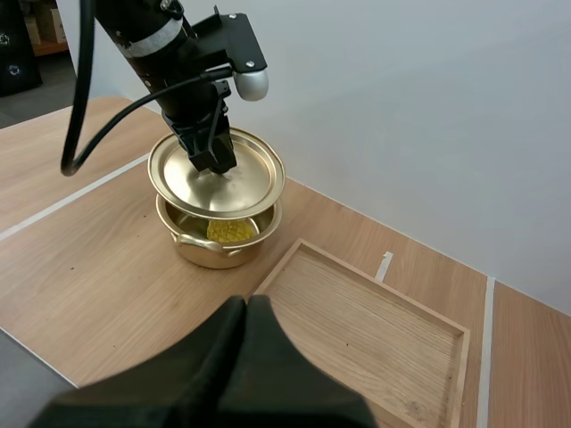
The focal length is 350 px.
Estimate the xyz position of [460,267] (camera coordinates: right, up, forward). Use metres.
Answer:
(0.284, -0.083, 0.565)

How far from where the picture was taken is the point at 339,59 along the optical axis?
0.486 metres

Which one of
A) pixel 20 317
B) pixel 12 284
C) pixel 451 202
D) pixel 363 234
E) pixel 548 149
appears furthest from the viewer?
pixel 363 234

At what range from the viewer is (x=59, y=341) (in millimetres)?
360

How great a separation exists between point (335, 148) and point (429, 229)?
20.6 centimetres

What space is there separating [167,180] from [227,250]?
106 mm

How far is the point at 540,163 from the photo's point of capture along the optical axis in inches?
17.34

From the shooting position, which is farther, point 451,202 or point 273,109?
point 273,109

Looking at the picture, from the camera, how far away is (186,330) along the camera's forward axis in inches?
15.62

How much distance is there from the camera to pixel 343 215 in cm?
60.6

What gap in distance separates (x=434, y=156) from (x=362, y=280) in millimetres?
208

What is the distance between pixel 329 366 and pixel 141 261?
271mm

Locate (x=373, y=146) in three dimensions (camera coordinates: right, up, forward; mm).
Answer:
(133, 110, 536)

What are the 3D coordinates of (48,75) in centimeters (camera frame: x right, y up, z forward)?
(-153.9, 91.6, 220.1)

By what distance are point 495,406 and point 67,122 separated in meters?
0.804

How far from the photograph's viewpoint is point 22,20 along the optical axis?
182.4 centimetres

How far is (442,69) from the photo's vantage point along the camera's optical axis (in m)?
0.433

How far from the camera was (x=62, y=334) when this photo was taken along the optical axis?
1.199 feet

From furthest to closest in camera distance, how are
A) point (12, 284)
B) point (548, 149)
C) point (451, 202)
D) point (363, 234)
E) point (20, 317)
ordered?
1. point (363, 234)
2. point (451, 202)
3. point (548, 149)
4. point (12, 284)
5. point (20, 317)

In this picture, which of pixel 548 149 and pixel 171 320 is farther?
pixel 548 149

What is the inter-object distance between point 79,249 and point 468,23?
1.809 ft

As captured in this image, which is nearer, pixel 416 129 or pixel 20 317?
pixel 20 317

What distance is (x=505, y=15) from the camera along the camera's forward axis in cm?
37.6
